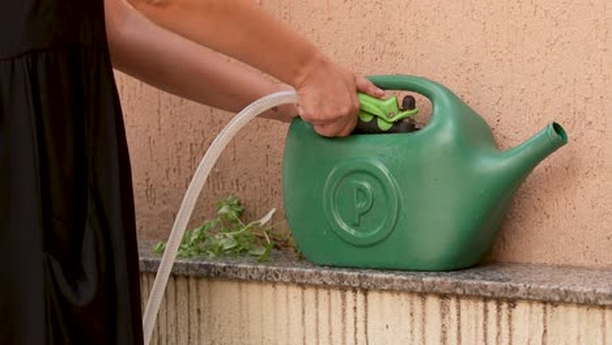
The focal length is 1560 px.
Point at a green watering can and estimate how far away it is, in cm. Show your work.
Location: (406, 188)
Edges: (285, 209), (565, 141)
Apparent size = √((565 − 285)² + (209 − 141)²) = 288 px
Physical size ≈ 38.4 cm
Depth = focal length × physical size / apparent size = 1560 × 38.4 / 288 = 208.0 cm
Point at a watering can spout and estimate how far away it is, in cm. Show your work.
Location: (532, 152)
Edges: (502, 170), (564, 130)
Apparent size = √((564 − 502)² + (170 − 130)²) = 74 px
Physical size ≈ 9.5 cm
Depth = focal length × physical size / apparent size = 1560 × 9.5 / 74 = 200.3 cm
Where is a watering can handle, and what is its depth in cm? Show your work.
Location: (421, 88)
Edges: (369, 76), (460, 103)
Apparent size = √((460 − 369)² + (103 − 76)²) = 95 px
Physical size ≈ 12.9 cm
Depth = focal length × physical size / apparent size = 1560 × 12.9 / 95 = 211.8 cm
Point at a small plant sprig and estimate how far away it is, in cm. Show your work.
Location: (230, 234)
Edges: (156, 245), (288, 234)
Apparent size = √((288 − 156)² + (245 − 234)²) = 132 px
Physical size ≈ 19.7 cm
Depth = focal length × physical size / apparent size = 1560 × 19.7 / 132 = 232.8 cm
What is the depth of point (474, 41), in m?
2.16
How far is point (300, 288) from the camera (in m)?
2.13
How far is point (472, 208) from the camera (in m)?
2.04
